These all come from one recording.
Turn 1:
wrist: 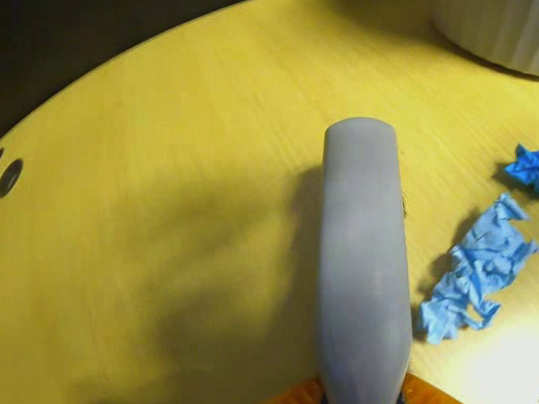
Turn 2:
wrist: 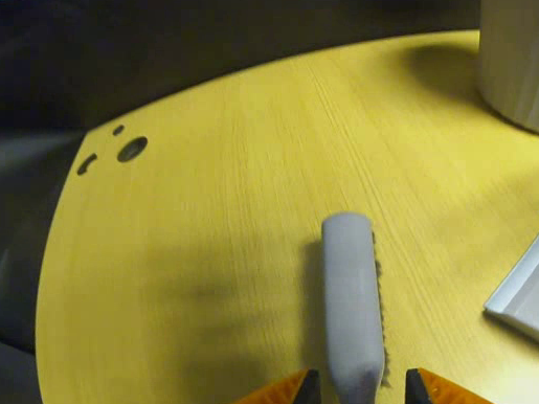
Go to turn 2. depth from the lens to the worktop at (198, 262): 28.8 centimetres
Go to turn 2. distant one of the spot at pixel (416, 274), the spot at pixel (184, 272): the spot at pixel (184, 272)
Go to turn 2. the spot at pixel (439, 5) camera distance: 34.9 centimetres
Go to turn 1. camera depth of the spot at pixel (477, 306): 13.4 centimetres
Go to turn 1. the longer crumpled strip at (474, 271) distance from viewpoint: 13.9 centimetres
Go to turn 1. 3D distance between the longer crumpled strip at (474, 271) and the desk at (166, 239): 17.8 centimetres
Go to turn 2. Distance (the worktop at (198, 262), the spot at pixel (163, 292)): 4.5 centimetres
